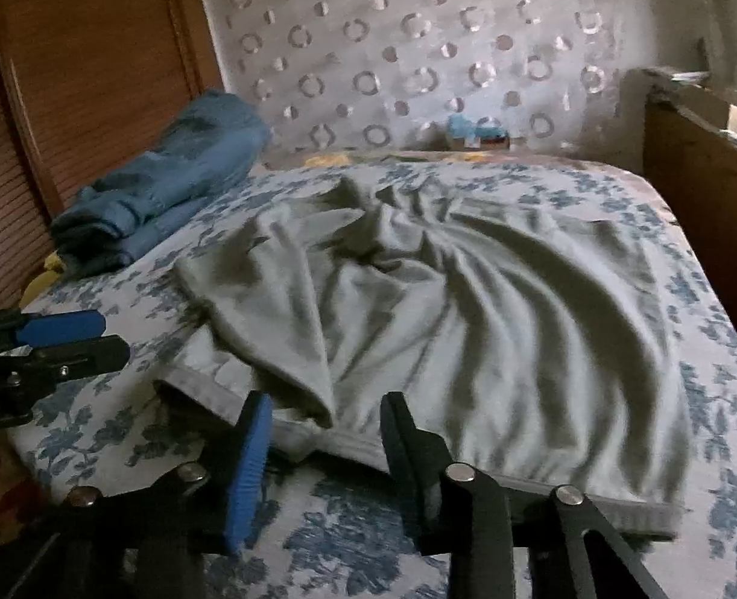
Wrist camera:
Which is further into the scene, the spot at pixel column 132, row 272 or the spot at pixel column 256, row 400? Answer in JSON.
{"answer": "spot at pixel column 132, row 272"}
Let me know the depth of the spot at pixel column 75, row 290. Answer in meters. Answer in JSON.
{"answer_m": 0.315}
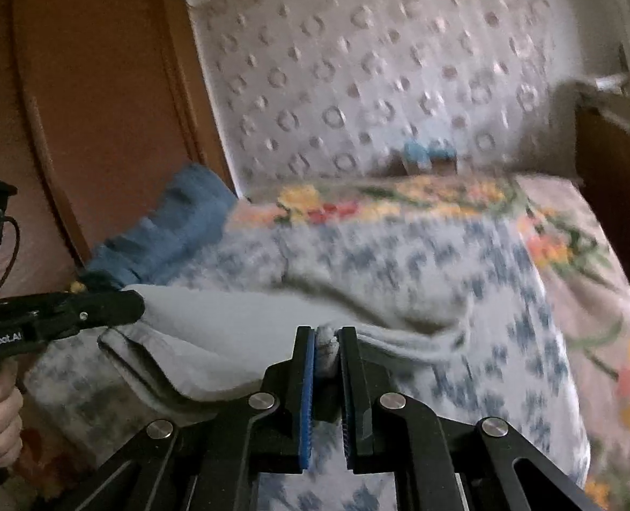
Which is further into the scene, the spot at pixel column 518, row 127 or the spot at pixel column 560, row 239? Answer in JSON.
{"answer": "spot at pixel column 518, row 127"}
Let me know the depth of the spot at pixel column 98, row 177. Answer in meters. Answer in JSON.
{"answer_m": 0.942}
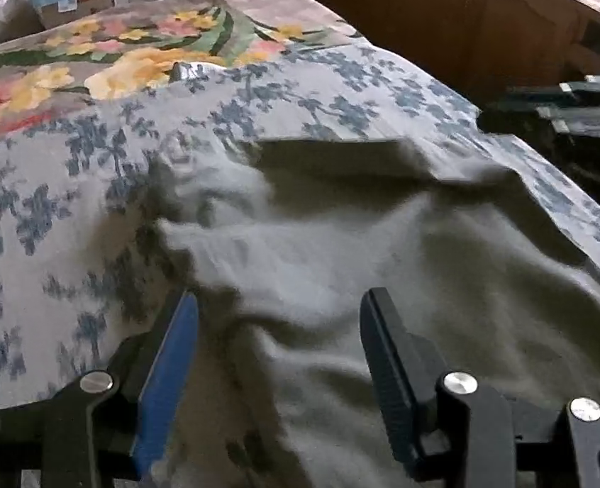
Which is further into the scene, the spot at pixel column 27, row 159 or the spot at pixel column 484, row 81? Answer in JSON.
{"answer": "spot at pixel column 484, row 81"}
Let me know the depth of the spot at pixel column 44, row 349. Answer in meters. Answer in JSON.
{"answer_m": 0.176}
